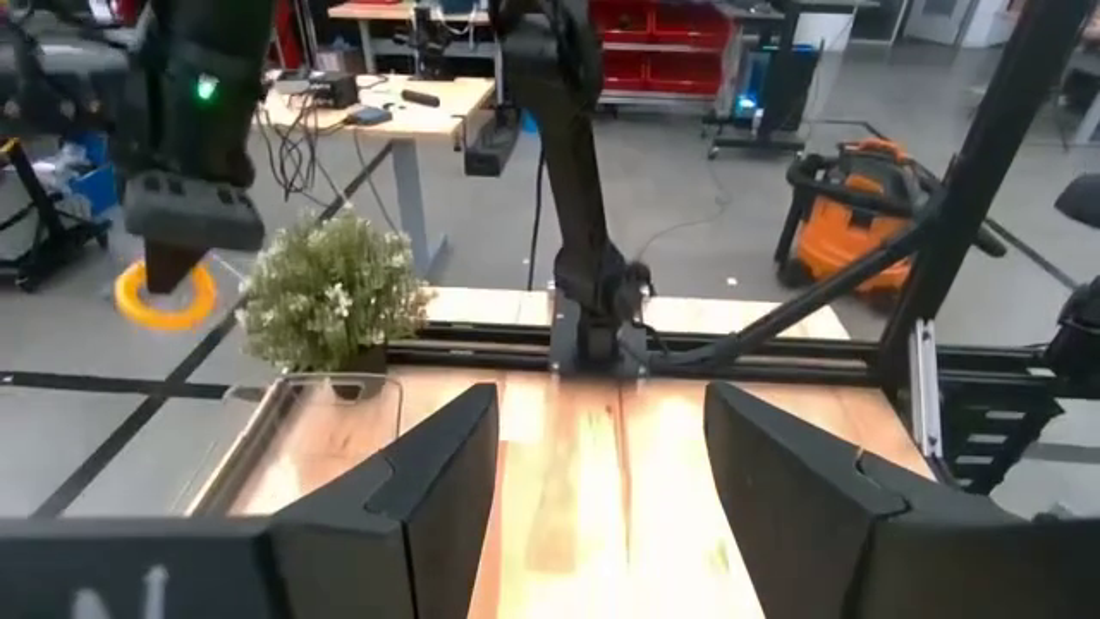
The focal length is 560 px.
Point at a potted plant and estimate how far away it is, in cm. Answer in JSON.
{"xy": [334, 291], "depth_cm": 54.3}
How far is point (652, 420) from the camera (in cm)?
65.1
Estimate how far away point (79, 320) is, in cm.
220.4
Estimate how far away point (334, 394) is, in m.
0.67
